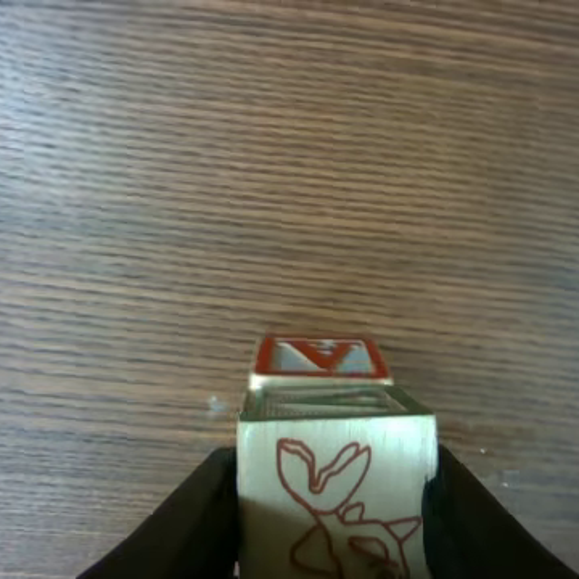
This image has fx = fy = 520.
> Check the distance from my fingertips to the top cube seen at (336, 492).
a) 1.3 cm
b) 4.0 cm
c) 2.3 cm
a) 1.3 cm
